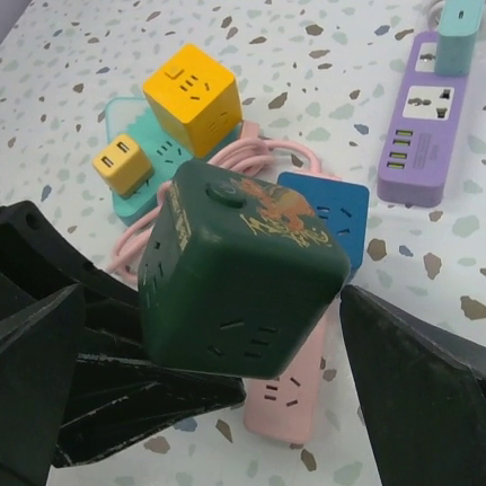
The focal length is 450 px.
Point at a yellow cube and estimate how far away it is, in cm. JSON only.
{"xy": [192, 93], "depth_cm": 35.7}
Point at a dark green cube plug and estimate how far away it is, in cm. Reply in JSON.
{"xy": [243, 270], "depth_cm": 12.1}
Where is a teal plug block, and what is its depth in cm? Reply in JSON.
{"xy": [462, 10], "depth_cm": 33.0}
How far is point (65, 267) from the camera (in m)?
0.19
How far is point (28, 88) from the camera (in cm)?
59.9
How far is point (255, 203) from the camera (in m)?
0.14
